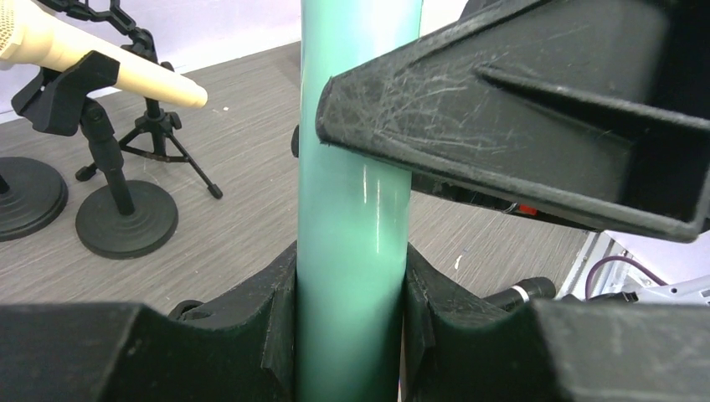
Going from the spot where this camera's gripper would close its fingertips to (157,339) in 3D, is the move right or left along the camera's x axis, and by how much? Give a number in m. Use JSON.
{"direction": "left", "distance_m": 0.021}

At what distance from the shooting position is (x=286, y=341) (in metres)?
0.10

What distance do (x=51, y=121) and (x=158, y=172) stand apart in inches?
9.29

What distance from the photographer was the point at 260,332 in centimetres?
7.7

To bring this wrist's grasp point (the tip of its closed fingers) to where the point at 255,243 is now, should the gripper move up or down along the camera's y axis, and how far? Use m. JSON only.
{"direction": "down", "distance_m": 0.036}

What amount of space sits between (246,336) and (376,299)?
0.04 meters

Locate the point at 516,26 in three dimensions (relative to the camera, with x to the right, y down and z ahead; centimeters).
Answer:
(3.4, -3.7, 7.5)

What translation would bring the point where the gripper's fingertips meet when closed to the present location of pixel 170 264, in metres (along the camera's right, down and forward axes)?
(-0.221, 0.056, 0.286)

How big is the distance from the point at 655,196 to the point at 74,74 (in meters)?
0.34

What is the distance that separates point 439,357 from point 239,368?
0.119ft

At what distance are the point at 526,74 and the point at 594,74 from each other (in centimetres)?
1.7

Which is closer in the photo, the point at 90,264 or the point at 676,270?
the point at 90,264

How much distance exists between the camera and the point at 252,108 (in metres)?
0.62

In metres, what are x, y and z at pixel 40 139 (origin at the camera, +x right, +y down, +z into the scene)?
(-0.418, -0.085, 0.475)

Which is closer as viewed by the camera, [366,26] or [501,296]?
[366,26]

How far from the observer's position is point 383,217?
95 mm

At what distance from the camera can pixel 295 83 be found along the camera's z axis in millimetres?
695

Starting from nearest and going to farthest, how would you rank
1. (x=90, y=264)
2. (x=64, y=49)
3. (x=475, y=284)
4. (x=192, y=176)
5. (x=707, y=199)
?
(x=707, y=199), (x=64, y=49), (x=90, y=264), (x=192, y=176), (x=475, y=284)

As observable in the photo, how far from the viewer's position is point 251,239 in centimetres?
48.5

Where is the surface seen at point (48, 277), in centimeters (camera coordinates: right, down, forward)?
(-33.3, 8.1, 38.9)

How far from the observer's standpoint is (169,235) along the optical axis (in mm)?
449

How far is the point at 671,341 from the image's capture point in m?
0.03

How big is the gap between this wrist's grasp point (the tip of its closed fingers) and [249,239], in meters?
0.36

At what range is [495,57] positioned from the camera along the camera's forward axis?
0.245ft

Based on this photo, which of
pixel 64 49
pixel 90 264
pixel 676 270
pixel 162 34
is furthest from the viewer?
pixel 676 270

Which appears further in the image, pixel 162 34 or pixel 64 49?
pixel 162 34

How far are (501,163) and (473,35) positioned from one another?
0.088 feet
